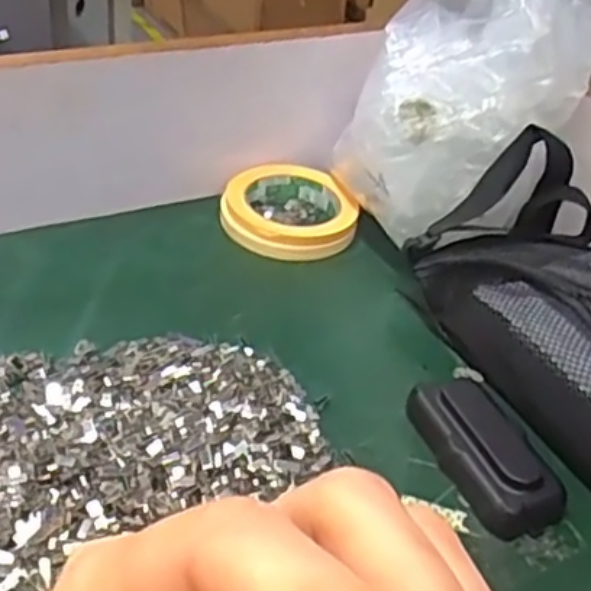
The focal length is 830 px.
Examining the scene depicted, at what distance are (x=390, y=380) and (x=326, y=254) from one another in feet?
0.439

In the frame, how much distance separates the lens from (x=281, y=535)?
0.113m

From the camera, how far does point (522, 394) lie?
20.26 inches

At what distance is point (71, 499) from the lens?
16.23 inches

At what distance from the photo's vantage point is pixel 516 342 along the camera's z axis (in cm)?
51.1

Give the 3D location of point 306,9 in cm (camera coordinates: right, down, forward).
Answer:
(2.8, -74.9, 216.7)

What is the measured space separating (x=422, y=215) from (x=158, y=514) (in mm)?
299

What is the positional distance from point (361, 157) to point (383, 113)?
49 mm

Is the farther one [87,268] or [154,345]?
[87,268]

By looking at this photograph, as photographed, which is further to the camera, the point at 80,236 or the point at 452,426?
the point at 80,236

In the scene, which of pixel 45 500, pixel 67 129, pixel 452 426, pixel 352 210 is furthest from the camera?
pixel 352 210

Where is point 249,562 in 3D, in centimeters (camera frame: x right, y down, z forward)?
(-0.6, 3.4, 10.7)

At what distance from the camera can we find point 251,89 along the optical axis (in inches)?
25.75

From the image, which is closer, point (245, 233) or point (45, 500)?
point (45, 500)

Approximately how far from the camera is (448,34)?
0.608 metres

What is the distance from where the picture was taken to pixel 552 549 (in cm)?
44.8

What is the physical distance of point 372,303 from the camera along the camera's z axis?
2.001 ft

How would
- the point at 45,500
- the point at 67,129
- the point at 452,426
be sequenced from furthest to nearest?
the point at 67,129 → the point at 452,426 → the point at 45,500

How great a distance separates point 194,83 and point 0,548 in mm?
370

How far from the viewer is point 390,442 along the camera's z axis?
0.498 m

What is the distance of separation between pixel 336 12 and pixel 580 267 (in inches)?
70.48

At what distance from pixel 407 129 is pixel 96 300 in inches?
9.74

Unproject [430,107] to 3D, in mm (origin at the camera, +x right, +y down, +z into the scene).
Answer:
(93, -130, 575)
